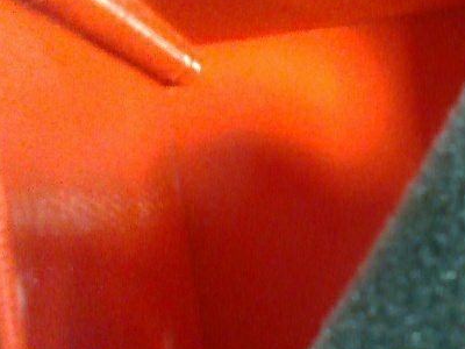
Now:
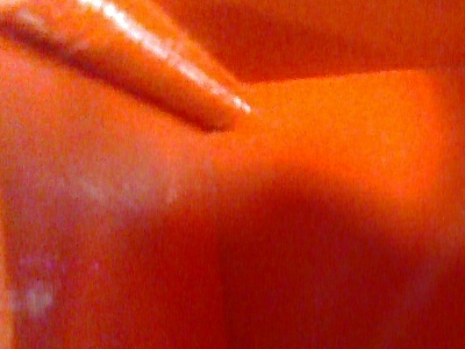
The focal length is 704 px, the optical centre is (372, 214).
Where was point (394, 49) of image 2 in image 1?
[312, 6]
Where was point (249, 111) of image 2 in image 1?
[199, 68]
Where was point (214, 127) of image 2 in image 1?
[170, 81]
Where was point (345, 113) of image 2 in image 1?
[280, 65]
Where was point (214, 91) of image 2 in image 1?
[162, 45]
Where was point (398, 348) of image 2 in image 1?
[335, 262]
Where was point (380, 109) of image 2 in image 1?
[310, 61]
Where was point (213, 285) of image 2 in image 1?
[175, 214]
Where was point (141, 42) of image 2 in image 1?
out of view
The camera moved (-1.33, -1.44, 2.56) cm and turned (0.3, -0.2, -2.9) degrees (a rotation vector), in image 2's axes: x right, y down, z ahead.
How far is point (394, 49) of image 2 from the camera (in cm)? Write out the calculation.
Match in image 1: (312, 6)
Lens distortion: small
Corrected for the turn = (312, 6) rotated by (-0.3, 0.2, 2.9) degrees = (325, 7)
Parallax in x = 325 - 394 = -69 px
Pixels from centre = 325 - 372 = -47 px
Depth = (focal length * move right - pixels from centre * move ahead) / parallax = (704 * (-1.33) - (-47) * 2.56) / (-69) = (-936.32 - (-120.32)) / (-69) = -816 / (-69) = 11.8 cm
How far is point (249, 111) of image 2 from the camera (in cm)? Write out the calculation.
Match in image 1: (199, 68)
Lens distortion: small
Corrected for the turn = (199, 68) rotated by (-0.3, 0.2, 2.9) degrees = (209, 63)
Parallax in y = 63 - 111 = -48 px
Pixels from centre = 63 - 214 = -151 px
Depth = (focal length * move down - pixels from centre * move ahead) / parallax = (704 * (-1.44) - (-151) * 2.56) / (-48) = (-1013.76 - (-386.56)) / (-48) = -627.2 / (-48) = 13.1 cm
